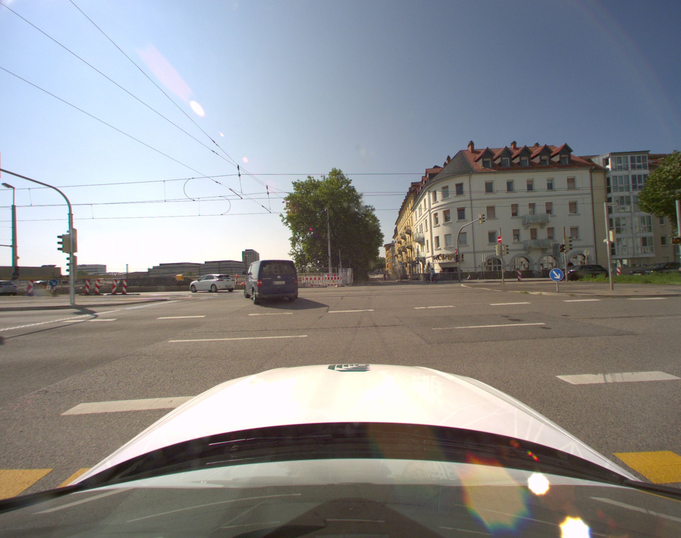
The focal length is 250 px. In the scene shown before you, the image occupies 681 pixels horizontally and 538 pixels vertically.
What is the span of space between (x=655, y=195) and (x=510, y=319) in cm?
2478

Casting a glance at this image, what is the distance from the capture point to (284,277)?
35.6ft

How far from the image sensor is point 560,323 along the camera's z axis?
6365 millimetres

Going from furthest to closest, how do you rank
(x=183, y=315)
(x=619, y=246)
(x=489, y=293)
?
(x=619, y=246) → (x=489, y=293) → (x=183, y=315)

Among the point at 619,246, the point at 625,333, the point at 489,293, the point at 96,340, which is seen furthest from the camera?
the point at 619,246

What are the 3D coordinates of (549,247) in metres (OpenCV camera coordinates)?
(26.86, -2.58, 33.46)

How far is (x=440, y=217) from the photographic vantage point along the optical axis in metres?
36.9

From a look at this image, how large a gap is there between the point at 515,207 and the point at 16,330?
43549 millimetres

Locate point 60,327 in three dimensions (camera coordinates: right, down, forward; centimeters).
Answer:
(-827, 173, 740)

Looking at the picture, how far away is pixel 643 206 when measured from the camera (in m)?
21.3

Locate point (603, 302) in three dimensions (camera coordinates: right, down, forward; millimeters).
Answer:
(9334, 1247, 9215)

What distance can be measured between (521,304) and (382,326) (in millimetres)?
5992

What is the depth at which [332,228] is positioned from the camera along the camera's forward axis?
36.2 metres

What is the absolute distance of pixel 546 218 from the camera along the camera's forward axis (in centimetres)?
3333

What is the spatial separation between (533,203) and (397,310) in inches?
1436

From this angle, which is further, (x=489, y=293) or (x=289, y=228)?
(x=289, y=228)

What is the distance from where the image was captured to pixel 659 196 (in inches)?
789

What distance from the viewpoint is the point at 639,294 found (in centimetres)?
1066

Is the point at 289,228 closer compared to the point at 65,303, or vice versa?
the point at 65,303

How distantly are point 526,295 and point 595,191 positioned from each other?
36240 mm

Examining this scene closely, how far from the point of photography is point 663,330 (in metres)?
5.57

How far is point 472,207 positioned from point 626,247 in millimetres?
20638
